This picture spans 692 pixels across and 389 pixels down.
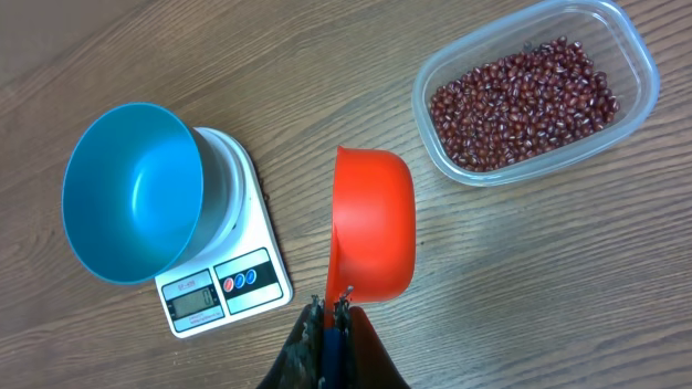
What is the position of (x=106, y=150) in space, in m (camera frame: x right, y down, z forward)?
(-0.245, -0.045, 0.363)

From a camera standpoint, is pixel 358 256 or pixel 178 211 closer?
pixel 358 256

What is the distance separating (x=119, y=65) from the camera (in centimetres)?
48.3

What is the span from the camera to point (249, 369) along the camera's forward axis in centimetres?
38.4

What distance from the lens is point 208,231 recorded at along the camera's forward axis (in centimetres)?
32.9

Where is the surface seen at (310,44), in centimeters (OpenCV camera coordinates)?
(-4.0, -16.9, 40.2)

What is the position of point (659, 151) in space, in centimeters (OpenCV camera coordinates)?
(26.0, -3.5, 29.8)

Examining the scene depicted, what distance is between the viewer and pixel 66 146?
19.58 inches

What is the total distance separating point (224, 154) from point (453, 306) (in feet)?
0.89

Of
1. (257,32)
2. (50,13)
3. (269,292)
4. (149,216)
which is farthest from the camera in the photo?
(50,13)

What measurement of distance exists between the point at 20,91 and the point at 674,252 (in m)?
0.83

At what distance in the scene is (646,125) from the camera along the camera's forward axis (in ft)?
0.99

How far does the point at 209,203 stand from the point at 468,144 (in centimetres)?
22.5

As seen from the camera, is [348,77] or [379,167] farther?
[348,77]

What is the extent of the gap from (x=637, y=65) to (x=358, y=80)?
0.764ft

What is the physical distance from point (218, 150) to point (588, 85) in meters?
0.34

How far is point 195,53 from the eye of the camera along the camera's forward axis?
447 millimetres

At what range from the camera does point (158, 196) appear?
15.39 inches

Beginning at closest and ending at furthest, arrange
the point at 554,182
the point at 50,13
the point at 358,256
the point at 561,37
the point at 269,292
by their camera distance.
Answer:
1. the point at 358,256
2. the point at 561,37
3. the point at 554,182
4. the point at 269,292
5. the point at 50,13

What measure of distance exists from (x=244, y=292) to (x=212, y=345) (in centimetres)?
8.3

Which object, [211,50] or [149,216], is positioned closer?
[149,216]

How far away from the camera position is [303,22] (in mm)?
407

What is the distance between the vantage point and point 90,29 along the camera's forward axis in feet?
1.66
